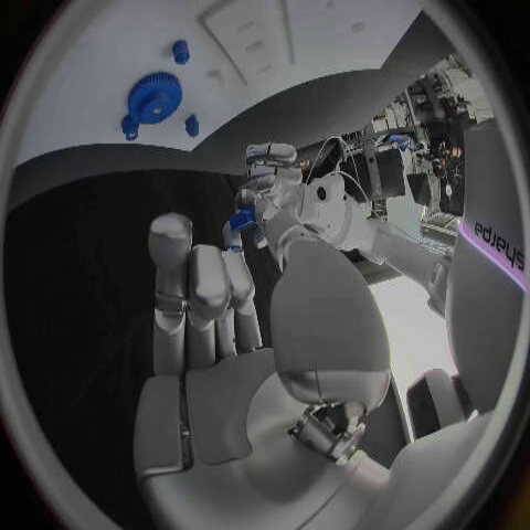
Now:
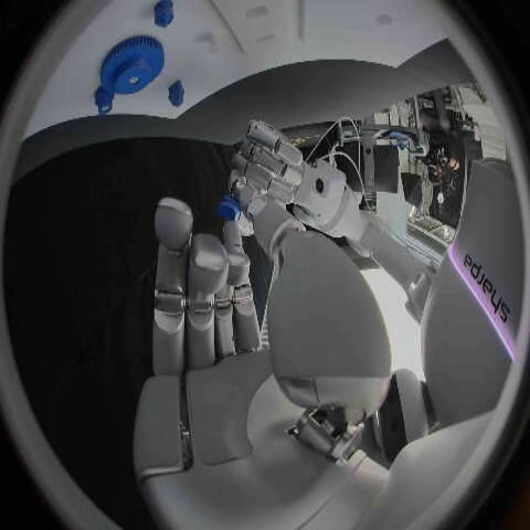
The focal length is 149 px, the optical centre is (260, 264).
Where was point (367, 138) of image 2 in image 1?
[368, 148]
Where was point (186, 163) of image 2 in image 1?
[199, 197]
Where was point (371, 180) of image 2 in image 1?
[378, 188]
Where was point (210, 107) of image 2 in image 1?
[221, 138]
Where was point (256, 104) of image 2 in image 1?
[262, 131]
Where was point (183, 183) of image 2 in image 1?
[199, 216]
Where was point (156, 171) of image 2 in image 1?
[172, 205]
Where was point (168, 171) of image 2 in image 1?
[184, 205]
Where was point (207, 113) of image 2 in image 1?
[219, 144]
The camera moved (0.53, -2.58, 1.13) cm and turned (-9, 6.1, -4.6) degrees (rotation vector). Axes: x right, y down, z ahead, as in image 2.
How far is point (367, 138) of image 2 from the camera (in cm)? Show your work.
Match in image 1: (368, 148)
Lens distortion: too large to triangulate
Depth: about 80.3 cm
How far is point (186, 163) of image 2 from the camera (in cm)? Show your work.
Match in image 1: (199, 197)
Lens distortion: too large to triangulate
Depth: about 82.0 cm
